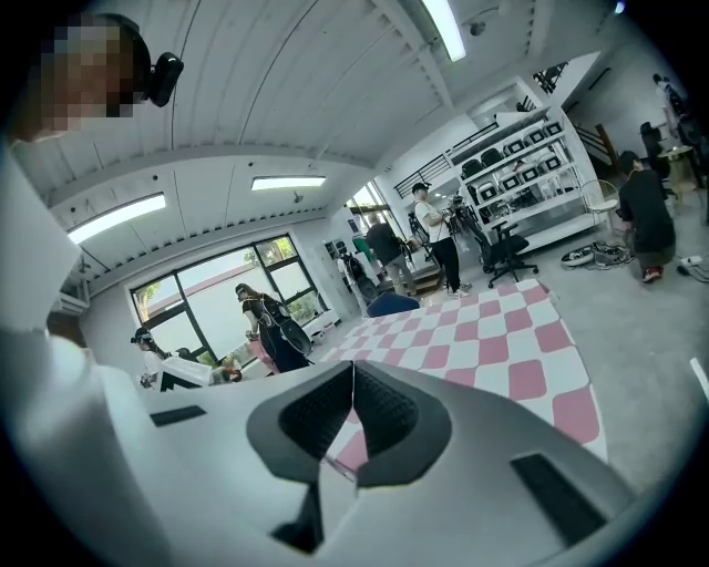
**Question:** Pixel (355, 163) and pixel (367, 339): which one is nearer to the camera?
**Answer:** pixel (367, 339)

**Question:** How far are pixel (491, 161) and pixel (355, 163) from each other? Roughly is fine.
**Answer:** 7 ft

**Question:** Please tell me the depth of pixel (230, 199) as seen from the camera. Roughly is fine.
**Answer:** 7 ft

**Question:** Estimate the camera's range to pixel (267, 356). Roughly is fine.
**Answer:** 6 ft

